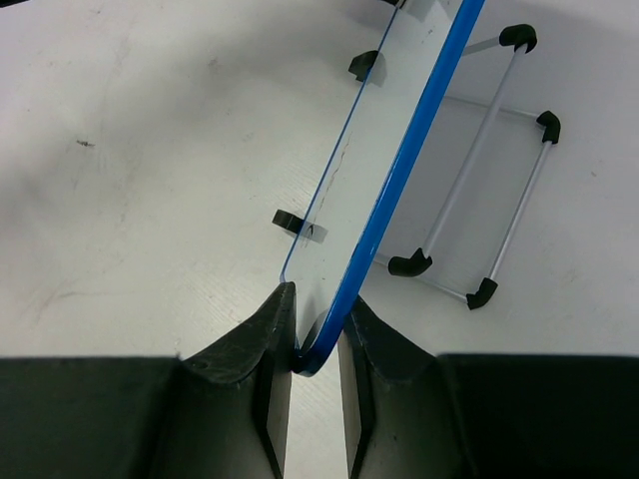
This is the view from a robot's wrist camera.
Judging by eye, the spot at pixel 580,97 is 30 cm from the camera.
The segment joining the spot at pixel 458,389 and the spot at pixel 438,164 has a length of 31 cm.
Measured from the camera, the spot at pixel 193,171 is 38 cm away.
The spot at pixel 118,182 is at a depth of 41 cm.
In the depth comparison of the spot at pixel 75,162 and the spot at pixel 556,51, the closer one is the spot at pixel 556,51.
The spot at pixel 458,389 sits 3 cm from the camera.
The distance from the camera to the spot at pixel 438,164 is 32 cm.
